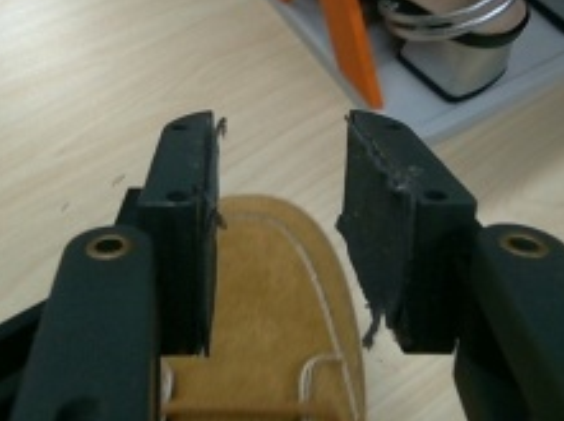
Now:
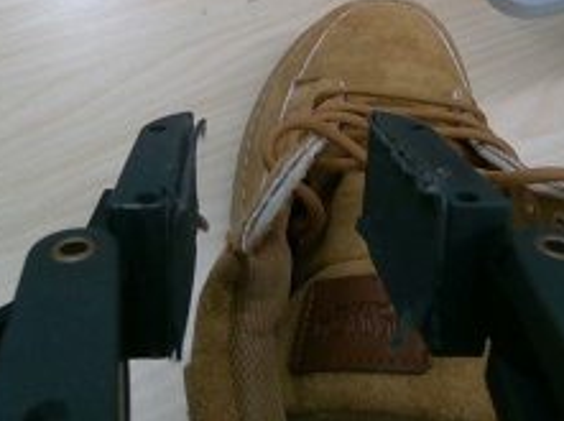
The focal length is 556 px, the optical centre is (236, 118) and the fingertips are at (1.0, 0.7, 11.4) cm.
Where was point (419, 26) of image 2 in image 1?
[275, 249]
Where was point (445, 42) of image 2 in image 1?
[305, 261]
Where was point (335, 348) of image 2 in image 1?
out of view
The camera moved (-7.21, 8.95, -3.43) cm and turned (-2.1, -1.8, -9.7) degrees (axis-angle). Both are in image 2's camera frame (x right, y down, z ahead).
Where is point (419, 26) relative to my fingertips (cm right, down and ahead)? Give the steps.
Match in image 1: (275, 249)
Lens distortion: small
Corrected for the turn = (275, 249) rotated by (2.1, 1.8, 9.7) degrees = (271, 234)
Disparity in y = 234 - 26 = 208 px
Pixels from centre = 234 - 118 = 116 px
Depth = (focal length × move down - pixels from centre × move ahead) / disparity = (556 × 8.95 - 116 × (-3.43)) / 208 = (4976.2 - (-397.88)) / 208 = 5374.08 / 208 = 25.8 cm
Right of the camera = (x - centre x) × depth / focal length = (419 - 236) × 25.8 / 556 = 8.5 cm
Down from the camera = (y - centre y) × depth / focal length = (26 - 118) × 25.8 / 556 = -4.3 cm
Offset = (right, down, depth) - fingertips = (8.5, -4.3, 25.8) - (1.0, 0.7, 11.4) = (7.5, -5.0, 14.4) cm
Between the fingers? no
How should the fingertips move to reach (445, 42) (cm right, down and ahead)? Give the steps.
Match in image 1: (305, 261)
Lens distortion: small
Corrected for the turn = (305, 261) rotated by (2.1, 1.8, 9.7) degrees = (299, 251)
Disparity in y = 251 - 42 = 209 px
Pixels from centre = 251 - 118 = 133 px
Depth = (focal length × move down - pixels from centre × move ahead) / disparity = (556 × 8.95 - 133 × (-3.43)) / 209 = (4976.2 - (-456.19)) / 209 = 5432.39 / 209 = 26.0 cm
Right of the camera = (x - centre x) × depth / focal length = (445 - 236) × 26.0 / 556 = 9.8 cm
Down from the camera = (y - centre y) × depth / focal length = (42 - 118) × 26.0 / 556 = -3.6 cm
Offset = (right, down, depth) - fingertips = (9.8, -3.6, 26.0) - (1.0, 0.7, 11.4) = (8.8, -4.3, 14.6) cm
Between the fingers? no
